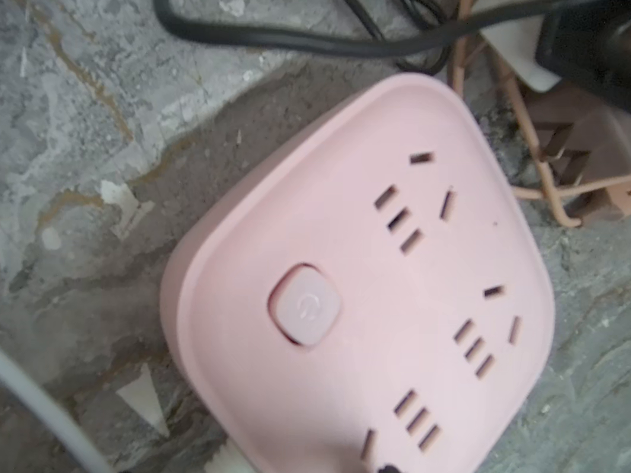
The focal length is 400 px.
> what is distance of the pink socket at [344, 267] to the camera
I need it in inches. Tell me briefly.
Measured from the camera, the pink socket at [344, 267] is 4 inches away.
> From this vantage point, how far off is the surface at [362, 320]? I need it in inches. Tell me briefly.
The distance between the lens and the surface at [362, 320] is 4 inches.
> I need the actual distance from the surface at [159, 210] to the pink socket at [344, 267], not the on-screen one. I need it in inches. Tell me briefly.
As the crow flies, the surface at [159, 210] to the pink socket at [344, 267] is 2 inches.
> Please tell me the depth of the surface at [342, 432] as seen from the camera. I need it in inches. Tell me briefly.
The surface at [342, 432] is at a depth of 4 inches.
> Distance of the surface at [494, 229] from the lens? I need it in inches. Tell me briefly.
In this image, the depth of the surface at [494, 229] is roughly 5 inches.
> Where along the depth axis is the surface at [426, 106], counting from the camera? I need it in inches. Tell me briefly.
The surface at [426, 106] has a depth from the camera of 4 inches.
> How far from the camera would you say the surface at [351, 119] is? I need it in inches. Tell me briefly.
The surface at [351, 119] has a depth from the camera of 4 inches.
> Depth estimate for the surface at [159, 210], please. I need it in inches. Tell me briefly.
Measured from the camera, the surface at [159, 210] is 4 inches away.
